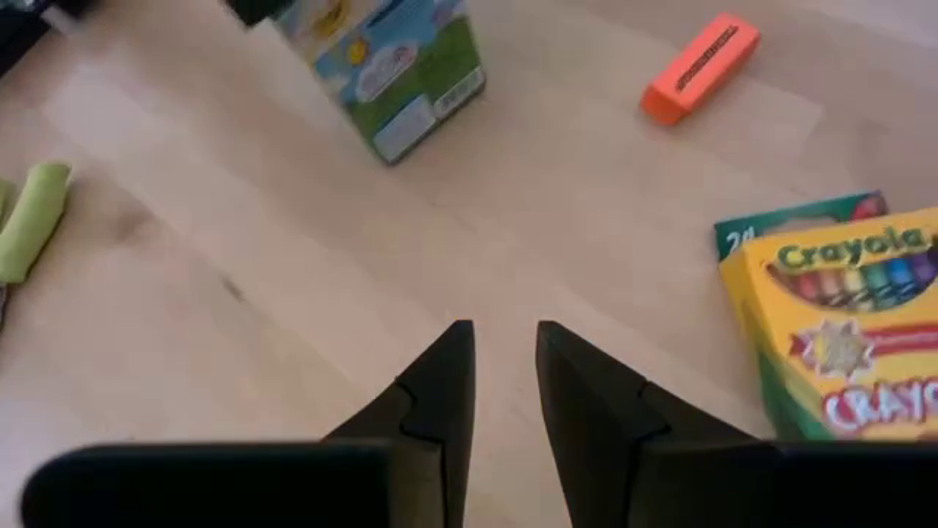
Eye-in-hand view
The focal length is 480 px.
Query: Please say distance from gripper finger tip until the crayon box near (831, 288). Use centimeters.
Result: 13.8 cm
